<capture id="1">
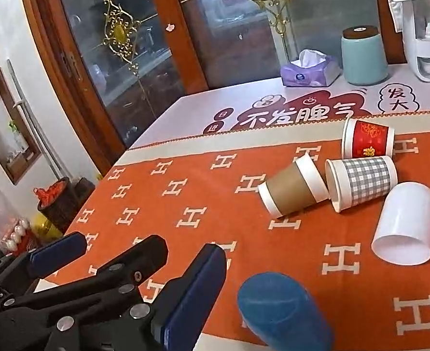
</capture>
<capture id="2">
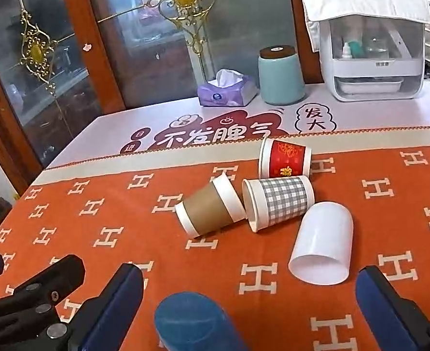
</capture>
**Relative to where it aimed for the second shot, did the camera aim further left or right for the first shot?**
left

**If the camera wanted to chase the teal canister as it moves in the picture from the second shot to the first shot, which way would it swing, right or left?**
right

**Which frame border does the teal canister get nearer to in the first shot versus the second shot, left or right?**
right

